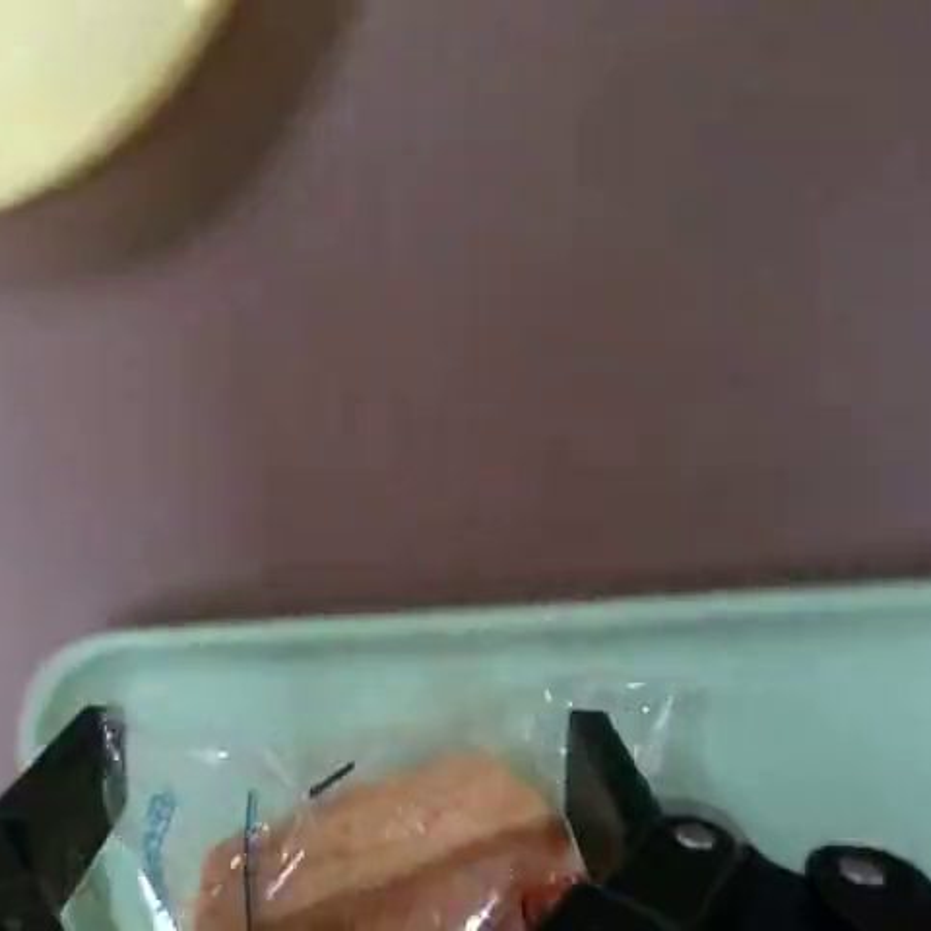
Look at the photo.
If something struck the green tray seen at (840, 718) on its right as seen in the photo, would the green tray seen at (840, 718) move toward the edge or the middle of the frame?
the middle
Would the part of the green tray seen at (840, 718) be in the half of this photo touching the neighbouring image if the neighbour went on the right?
yes
